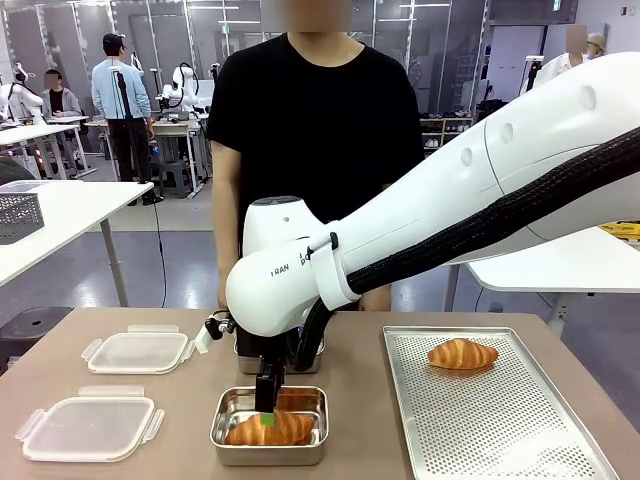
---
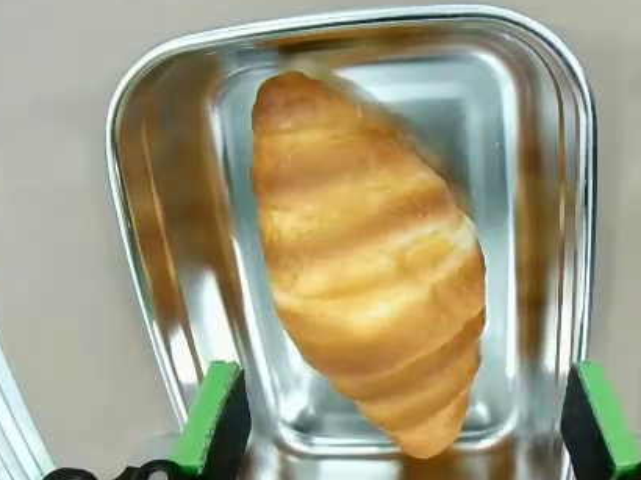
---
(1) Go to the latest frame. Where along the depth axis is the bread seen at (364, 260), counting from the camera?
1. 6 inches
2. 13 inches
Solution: 1. 6 inches
